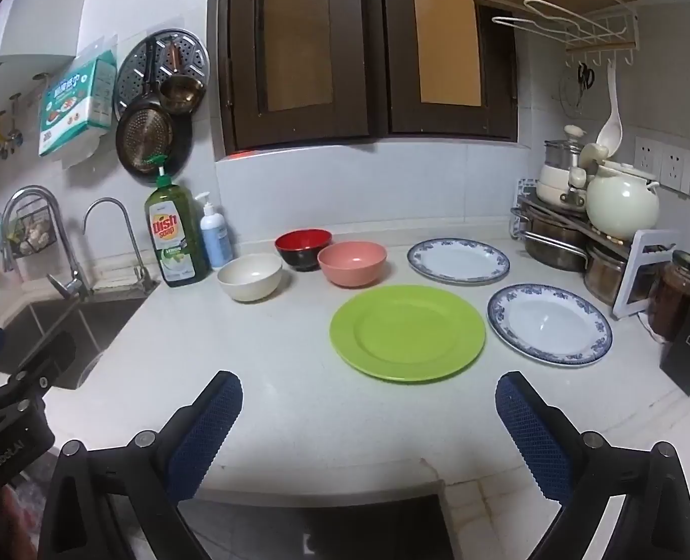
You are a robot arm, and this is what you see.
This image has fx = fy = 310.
(1) Is it the case that the spot at <567, 410> lies farther from the camera than the spot at <566, 251>? Answer yes or no.
Solution: no
(2) camera to the spot at <343, 468> distance pls
No need to be exact.
Solution: That's 26cm.
(3) Give me the range from the camera to the spot at <263, 165>. No need to be exact.
Solution: 64cm or so.
(4) How far does the spot at <556, 289> lie from the point of view of this shot? No need to be exact.
Solution: Around 47cm.
(5) Which is the more distant of the spot at <376, 470> and the spot at <370, 407>?
Solution: The spot at <370, 407>, by depth.
(6) How far off is the spot at <376, 470> from the spot at <556, 289>? No need to be exact.
Solution: I get 45cm.
